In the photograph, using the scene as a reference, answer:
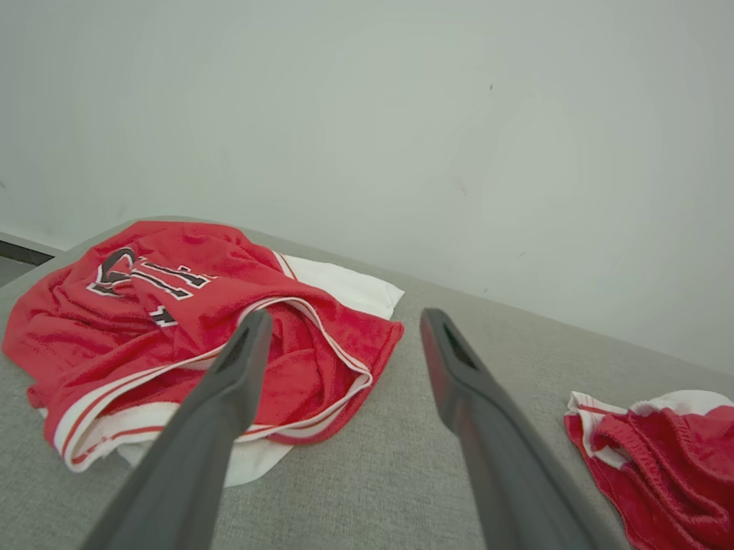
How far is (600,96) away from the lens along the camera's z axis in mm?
606

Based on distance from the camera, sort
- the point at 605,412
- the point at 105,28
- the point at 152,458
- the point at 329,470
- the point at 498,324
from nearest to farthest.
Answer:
the point at 152,458
the point at 329,470
the point at 605,412
the point at 498,324
the point at 105,28

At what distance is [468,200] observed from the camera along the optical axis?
682 mm

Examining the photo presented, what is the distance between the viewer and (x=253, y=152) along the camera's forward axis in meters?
0.64

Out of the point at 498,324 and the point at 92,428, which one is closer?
the point at 92,428

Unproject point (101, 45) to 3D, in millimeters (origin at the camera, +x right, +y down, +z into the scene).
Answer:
(-435, -379, 563)

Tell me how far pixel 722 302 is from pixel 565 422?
2.451 ft

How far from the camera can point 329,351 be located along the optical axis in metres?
0.23

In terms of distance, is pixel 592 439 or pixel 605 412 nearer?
pixel 592 439

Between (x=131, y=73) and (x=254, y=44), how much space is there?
22.0cm

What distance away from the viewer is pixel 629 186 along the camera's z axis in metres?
0.67

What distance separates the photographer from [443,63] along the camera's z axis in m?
0.58

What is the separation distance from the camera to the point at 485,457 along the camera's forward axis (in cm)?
6.7

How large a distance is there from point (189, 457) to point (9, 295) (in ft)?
1.02

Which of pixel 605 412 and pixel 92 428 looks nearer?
pixel 92 428

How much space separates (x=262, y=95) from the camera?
1.975 feet

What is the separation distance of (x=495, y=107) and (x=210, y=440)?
66.4 centimetres

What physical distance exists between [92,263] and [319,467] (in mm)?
240

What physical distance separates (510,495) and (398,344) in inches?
9.91

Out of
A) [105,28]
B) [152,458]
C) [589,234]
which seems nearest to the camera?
[152,458]

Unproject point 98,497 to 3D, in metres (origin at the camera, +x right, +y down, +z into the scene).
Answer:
(-0.120, 0.101, 0.158)

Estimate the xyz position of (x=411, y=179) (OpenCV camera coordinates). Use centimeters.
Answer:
(7.7, -16.7, 66.5)

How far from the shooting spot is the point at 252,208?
69.1 centimetres
